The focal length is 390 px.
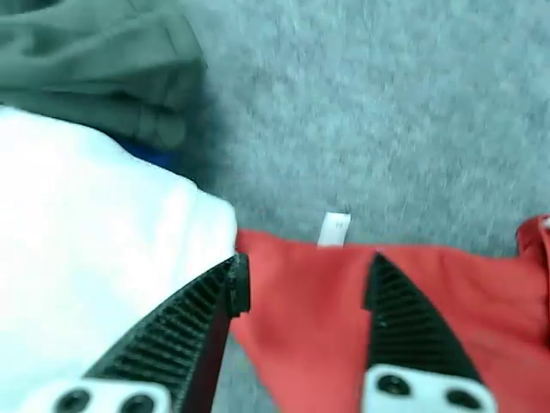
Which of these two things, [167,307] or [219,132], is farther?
[219,132]

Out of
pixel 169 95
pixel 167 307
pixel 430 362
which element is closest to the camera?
pixel 430 362

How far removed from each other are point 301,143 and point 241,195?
3.9cm

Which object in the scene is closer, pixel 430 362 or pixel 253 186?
pixel 430 362

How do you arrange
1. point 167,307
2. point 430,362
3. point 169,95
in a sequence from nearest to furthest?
point 430,362 → point 167,307 → point 169,95

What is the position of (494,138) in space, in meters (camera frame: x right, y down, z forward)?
(0.114, -0.031, 0.195)

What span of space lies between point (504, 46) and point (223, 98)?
14.4 centimetres

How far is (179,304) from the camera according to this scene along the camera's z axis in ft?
0.34

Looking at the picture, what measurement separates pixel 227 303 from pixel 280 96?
11.4 centimetres

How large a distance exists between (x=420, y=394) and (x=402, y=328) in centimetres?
2.0

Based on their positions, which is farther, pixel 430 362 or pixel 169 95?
pixel 169 95

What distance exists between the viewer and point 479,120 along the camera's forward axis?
0.20 m

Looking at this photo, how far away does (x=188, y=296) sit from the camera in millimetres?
106

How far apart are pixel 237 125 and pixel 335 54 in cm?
6.0

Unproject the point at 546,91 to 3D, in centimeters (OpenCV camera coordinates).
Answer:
(14.2, -5.5, 19.6)

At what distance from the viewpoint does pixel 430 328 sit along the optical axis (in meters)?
0.09

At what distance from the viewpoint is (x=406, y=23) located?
197 millimetres

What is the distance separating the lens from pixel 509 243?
194mm

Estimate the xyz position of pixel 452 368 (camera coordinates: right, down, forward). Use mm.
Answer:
(38, 33, 79)

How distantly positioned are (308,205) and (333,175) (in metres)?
0.02

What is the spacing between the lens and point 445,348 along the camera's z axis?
3.31 inches

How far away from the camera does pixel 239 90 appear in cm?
19.4

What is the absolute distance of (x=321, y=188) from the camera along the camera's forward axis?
193mm
